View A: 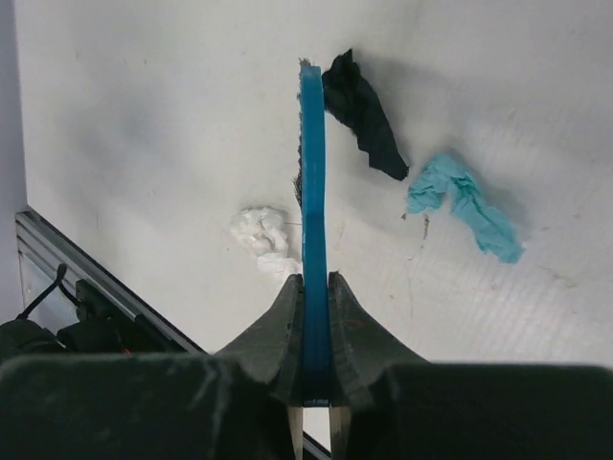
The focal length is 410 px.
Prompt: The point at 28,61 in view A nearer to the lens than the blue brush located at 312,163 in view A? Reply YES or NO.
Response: NO

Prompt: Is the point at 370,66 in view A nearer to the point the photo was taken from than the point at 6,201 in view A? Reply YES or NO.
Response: YES

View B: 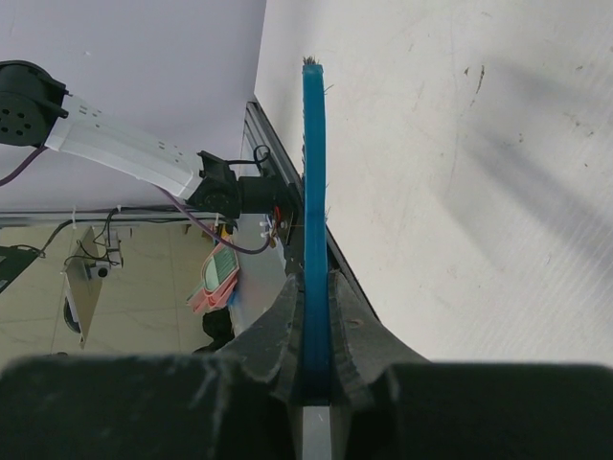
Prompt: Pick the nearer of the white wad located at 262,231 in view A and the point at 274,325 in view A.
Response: The point at 274,325 in view A is closer to the camera.

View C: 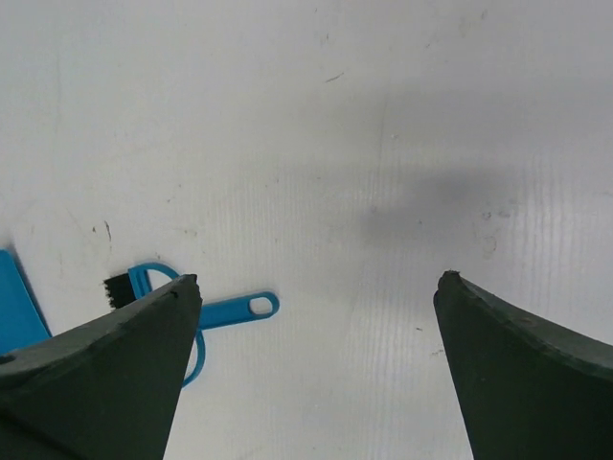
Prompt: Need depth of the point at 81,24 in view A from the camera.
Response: 454 mm.

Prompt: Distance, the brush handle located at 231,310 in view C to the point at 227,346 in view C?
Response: Around 32 mm.

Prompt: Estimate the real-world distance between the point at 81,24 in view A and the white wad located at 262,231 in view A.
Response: The distance is about 323 mm.

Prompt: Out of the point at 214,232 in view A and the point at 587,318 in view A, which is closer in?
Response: The point at 587,318 in view A, by the look of it.

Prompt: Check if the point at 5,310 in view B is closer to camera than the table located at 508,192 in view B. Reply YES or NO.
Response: NO

